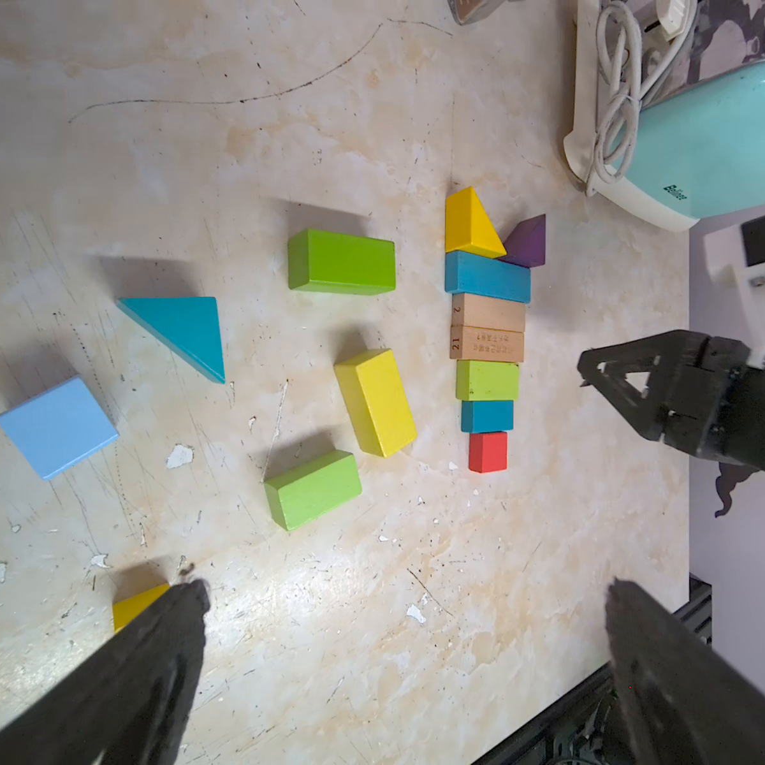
Prompt: Which way is the dark green block near (x=331, y=261) from the hand, and how far along each of the hand's axes?
Response: Left: 3.8 cm, up: 2.7 cm and forward: 18.5 cm.

Prompt: What is the lateral distance, with direction, from the gripper tips to the red cube?
Response: Right: 7.5 cm.

Prompt: Under 10 cm from my fingertips to the tan block near (x=476, y=343)? Answer yes or no.
Response: No.

